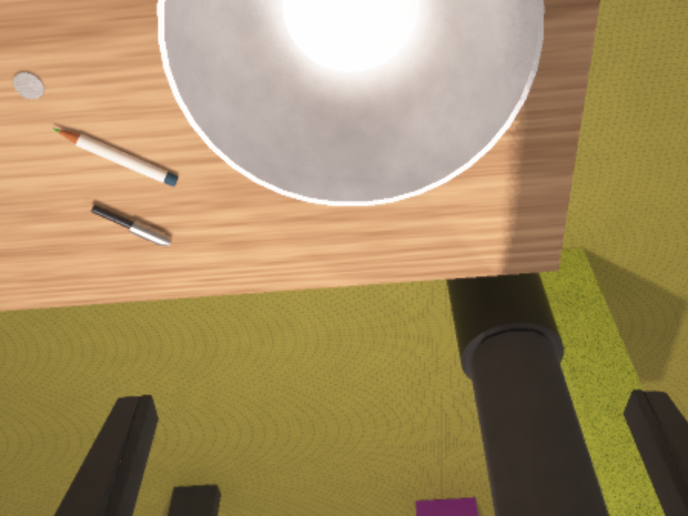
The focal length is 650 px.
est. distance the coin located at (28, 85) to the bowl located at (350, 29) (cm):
20.9
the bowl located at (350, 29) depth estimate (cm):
39.1
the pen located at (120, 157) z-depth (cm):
44.7
